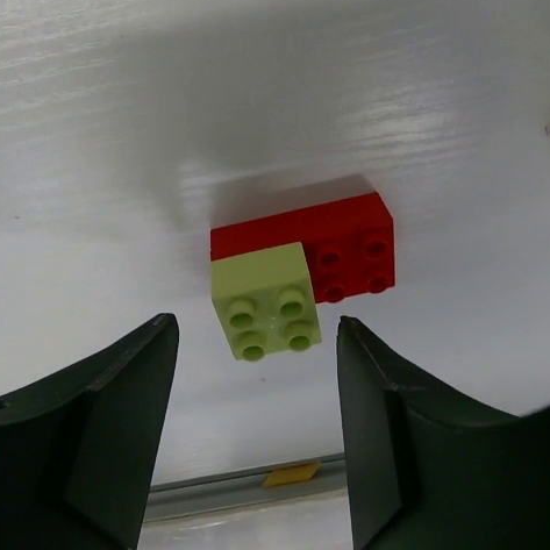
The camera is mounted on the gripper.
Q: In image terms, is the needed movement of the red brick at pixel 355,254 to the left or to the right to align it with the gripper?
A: Left.
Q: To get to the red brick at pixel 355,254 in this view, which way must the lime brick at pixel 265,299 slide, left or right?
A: Right.
